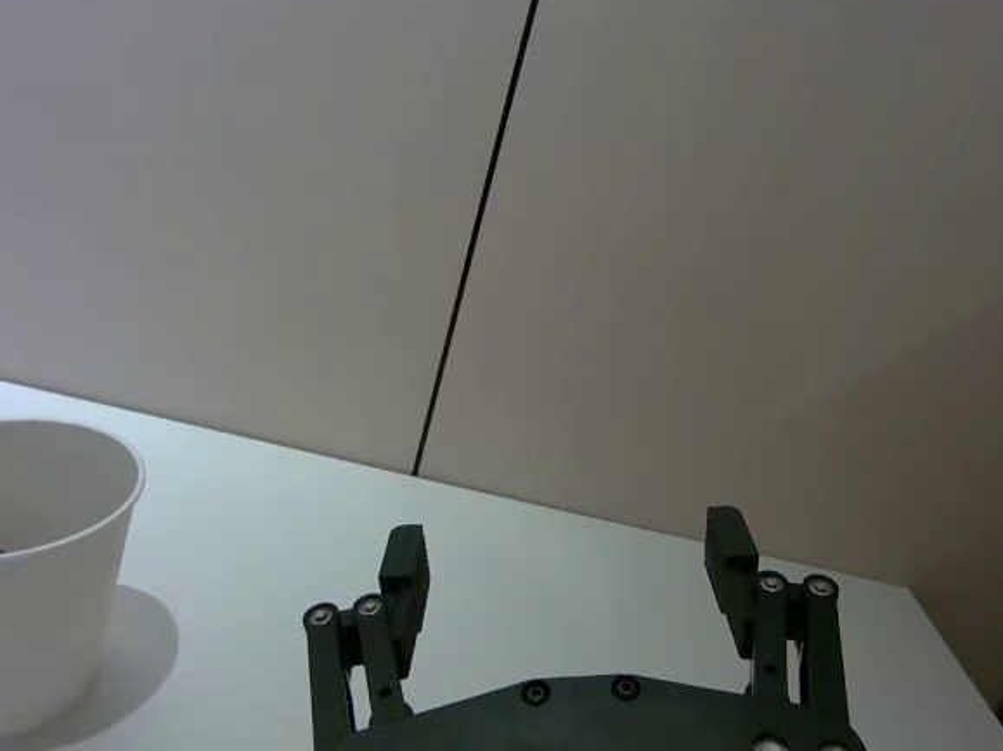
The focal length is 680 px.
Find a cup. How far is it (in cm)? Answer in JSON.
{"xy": [52, 578], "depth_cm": 24.5}
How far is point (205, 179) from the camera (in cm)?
42.2
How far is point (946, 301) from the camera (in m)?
0.439
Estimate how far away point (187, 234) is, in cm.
43.6
